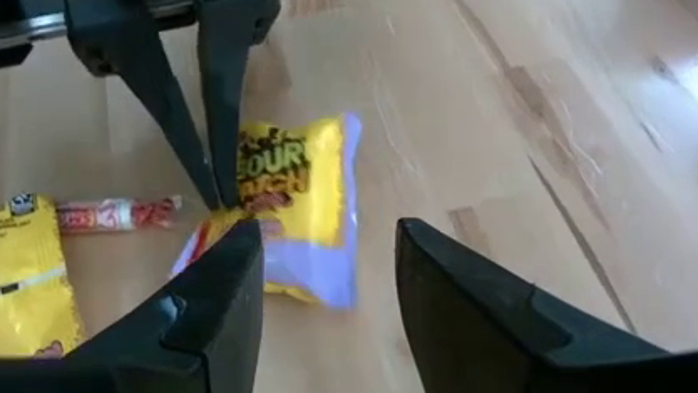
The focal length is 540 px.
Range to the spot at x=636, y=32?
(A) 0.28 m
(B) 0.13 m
(A)

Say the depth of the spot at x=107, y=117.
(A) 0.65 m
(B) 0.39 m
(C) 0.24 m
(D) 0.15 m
(C)

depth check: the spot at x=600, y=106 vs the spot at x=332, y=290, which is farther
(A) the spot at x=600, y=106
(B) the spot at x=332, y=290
(A)

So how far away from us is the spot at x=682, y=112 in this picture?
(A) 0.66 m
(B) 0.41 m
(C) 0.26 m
(C)

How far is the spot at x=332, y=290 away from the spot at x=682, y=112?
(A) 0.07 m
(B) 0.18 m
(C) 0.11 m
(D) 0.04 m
(B)

